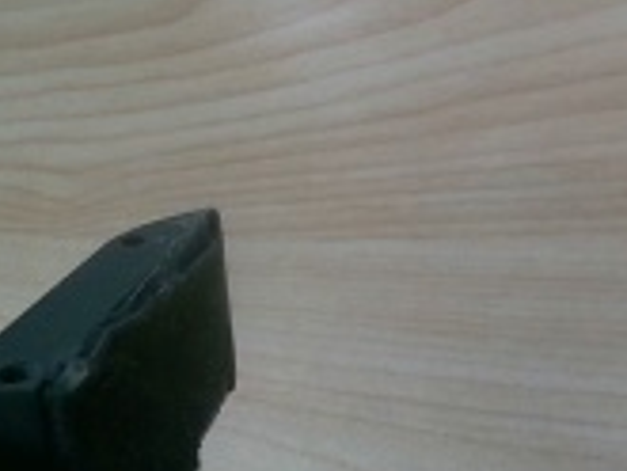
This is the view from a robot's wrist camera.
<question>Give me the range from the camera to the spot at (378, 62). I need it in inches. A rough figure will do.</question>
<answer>Maybe 8 inches.</answer>
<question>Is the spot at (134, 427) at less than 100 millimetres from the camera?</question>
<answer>yes</answer>
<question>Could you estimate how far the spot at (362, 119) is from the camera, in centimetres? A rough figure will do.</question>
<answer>I'd estimate 18 centimetres.</answer>
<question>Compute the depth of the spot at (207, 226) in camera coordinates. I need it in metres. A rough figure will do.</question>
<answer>Depth: 0.10 metres.</answer>
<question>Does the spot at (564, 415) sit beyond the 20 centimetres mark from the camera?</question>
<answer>no</answer>
